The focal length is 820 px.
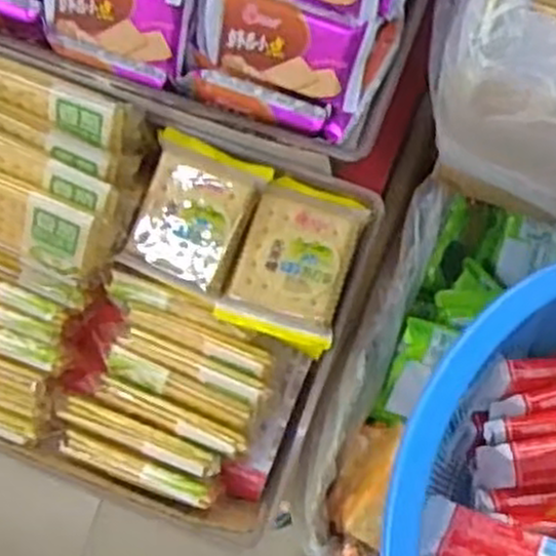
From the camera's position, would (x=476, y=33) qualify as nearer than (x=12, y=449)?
Yes

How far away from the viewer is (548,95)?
39.9 cm

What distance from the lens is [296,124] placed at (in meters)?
0.457

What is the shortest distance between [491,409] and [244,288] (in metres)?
0.170

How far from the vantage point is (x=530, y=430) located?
470mm

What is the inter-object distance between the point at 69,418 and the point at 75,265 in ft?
0.336

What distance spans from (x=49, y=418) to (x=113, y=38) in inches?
9.83

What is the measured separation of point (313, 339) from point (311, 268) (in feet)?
0.151

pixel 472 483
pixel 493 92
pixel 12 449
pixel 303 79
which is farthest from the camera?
pixel 12 449

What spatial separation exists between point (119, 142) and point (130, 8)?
0.102m

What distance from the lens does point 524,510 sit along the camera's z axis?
1.597 feet

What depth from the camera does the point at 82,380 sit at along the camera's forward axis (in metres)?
0.549

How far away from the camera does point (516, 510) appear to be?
48.6 cm

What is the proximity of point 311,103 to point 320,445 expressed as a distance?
22.5 centimetres

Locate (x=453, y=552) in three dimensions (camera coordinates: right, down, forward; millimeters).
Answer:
(98, 153, 460)

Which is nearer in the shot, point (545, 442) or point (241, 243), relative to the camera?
point (545, 442)

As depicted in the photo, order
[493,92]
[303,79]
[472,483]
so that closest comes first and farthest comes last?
[493,92], [303,79], [472,483]

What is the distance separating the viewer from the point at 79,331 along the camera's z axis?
551 millimetres

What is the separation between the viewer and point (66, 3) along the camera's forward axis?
0.450m

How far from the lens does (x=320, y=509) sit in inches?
21.12

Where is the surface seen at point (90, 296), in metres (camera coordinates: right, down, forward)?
(-0.127, 0.013, 0.552)

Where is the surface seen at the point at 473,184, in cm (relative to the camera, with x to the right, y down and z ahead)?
(12.1, -5.8, 50.7)
